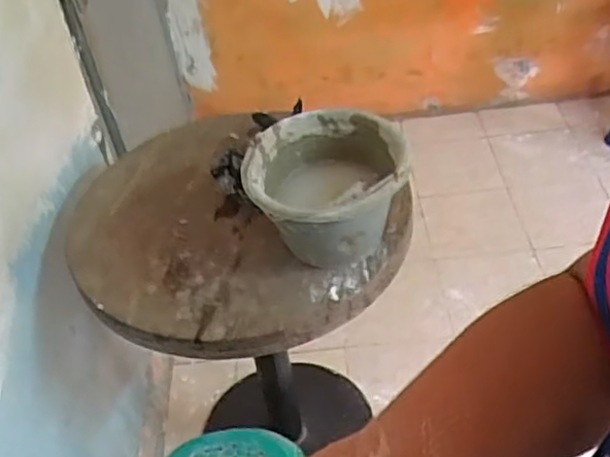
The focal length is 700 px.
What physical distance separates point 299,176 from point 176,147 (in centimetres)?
37.7

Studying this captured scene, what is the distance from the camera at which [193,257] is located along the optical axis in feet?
3.755

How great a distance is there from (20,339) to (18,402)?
102mm

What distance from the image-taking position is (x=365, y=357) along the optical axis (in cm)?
195.6

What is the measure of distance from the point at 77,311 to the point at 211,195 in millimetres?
384

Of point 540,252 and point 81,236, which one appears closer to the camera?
point 81,236

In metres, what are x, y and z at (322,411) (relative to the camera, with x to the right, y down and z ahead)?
(0.044, 0.460, 1.726)

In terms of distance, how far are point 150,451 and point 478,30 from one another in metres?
1.735

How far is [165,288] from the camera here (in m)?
1.110

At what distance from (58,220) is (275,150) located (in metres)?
0.510

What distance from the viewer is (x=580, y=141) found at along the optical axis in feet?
8.076

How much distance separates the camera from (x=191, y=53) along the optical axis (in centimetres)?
279.5

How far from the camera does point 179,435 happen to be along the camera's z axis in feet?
5.876

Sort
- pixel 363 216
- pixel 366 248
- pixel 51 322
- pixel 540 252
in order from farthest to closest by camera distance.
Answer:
pixel 540 252 → pixel 51 322 → pixel 366 248 → pixel 363 216

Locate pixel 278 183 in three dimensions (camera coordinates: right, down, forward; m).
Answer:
(-0.042, -0.072, 1.156)

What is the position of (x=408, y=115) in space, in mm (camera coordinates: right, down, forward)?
(417, -447, 2798)

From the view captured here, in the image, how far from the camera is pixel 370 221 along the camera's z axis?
101.6 centimetres

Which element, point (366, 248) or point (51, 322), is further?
point (51, 322)

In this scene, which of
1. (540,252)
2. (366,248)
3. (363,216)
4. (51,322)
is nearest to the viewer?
(363,216)

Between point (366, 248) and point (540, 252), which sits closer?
point (366, 248)

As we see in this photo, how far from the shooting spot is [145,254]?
1223mm

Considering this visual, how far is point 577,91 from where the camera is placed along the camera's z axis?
8.676 feet

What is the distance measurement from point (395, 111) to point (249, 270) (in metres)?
1.800
